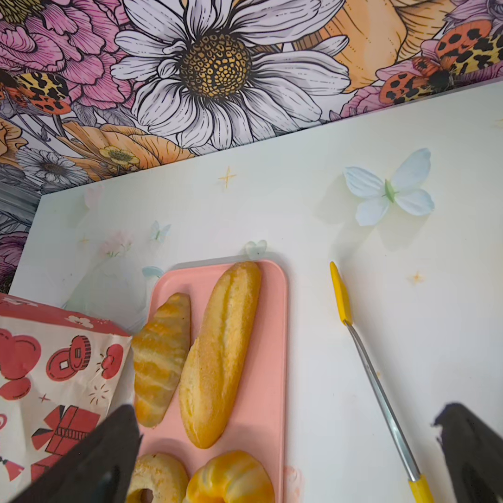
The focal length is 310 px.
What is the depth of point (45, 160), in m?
0.60
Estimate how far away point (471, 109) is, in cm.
36.9
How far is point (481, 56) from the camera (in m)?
0.36
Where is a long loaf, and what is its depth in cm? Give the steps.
Position in the image: (215, 360)
Opposite edges: (192, 346), (244, 359)
Apparent span = sqrt((244 - 192)^2 + (359 - 346)^2) = 54 px
Actual span ≈ 6.4 cm
Distance from the camera = focal length * actual span / apparent span = 310 * 6.4 / 54 = 36.7 cm
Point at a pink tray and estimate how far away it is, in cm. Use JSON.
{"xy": [256, 430], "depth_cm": 34.7}
